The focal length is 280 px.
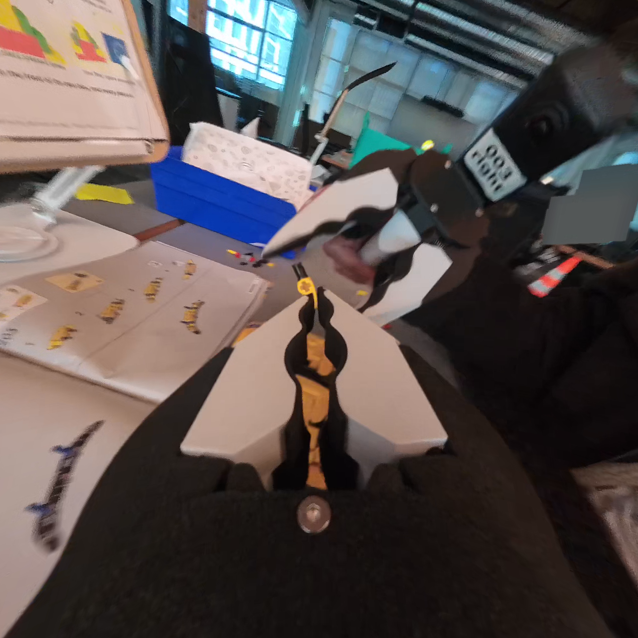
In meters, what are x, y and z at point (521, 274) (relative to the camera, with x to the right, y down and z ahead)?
(2.388, -0.520, 3.270)

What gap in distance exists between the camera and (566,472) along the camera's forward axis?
0.285 meters

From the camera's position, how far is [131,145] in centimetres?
30.7

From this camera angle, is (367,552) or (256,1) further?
(256,1)

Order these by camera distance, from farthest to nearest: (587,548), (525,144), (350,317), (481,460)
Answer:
(587,548) → (525,144) → (350,317) → (481,460)

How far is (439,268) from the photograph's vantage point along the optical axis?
0.181 meters

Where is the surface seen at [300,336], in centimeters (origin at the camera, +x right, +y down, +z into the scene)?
(-0.6, 0.6, 10.2)

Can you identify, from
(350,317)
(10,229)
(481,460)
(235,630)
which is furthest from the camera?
(10,229)

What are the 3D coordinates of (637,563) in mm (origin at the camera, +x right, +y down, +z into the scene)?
(275, 211, 238)

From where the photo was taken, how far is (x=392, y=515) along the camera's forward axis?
0.162 feet

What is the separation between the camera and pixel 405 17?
4.556 meters

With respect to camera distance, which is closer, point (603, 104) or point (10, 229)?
point (603, 104)

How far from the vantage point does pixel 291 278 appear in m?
0.476

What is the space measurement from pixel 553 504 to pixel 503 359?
15.5 cm

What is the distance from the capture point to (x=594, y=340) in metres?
0.325

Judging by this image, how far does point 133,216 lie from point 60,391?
1.250ft

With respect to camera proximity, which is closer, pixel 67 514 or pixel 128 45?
pixel 67 514

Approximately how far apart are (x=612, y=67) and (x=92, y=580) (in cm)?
23.5

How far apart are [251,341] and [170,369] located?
186 mm

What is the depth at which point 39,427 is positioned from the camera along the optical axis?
0.179m

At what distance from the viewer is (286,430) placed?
6.9 cm

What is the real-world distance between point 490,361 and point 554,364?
71 mm

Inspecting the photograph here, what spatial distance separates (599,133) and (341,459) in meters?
0.218
